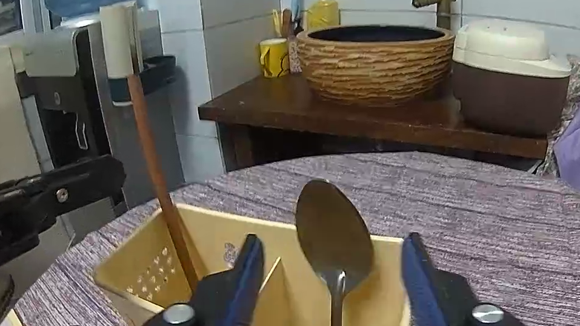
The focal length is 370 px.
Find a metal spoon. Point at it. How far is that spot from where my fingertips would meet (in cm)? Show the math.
Where the fingertips would meet: at (335, 251), depth: about 12.9 cm
Metal spoon: at (334, 236), depth: about 17.0 cm
Forward = object depth - fingertip depth = 17.0 - 12.9 = 4.1 cm
Right of the fingertips: about 0.0 cm
Down from the fingertips: about 0.4 cm
Distance = sqrt(forward^2 + right^2 + down^2) = sqrt(4.1^2 + 0.0^2 + 0.4^2) = 4.1 cm
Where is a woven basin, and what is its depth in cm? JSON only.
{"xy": [374, 66], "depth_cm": 72.3}
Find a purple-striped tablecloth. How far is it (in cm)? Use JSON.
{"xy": [543, 242], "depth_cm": 35.9}
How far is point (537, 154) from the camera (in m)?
0.621
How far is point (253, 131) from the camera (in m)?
0.898
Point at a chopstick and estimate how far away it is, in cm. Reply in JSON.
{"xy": [156, 169], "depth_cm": 18.6}
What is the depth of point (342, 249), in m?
0.170
